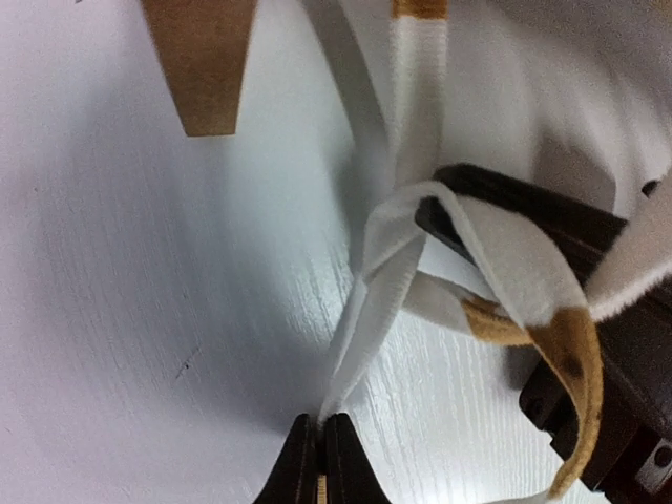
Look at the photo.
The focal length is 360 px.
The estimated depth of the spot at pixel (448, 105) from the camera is 10 centimeters.
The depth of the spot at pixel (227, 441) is 9 centimeters.
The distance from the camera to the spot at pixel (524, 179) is 11 centimeters.
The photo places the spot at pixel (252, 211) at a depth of 9 centimeters.
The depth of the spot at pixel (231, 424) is 9 centimeters.
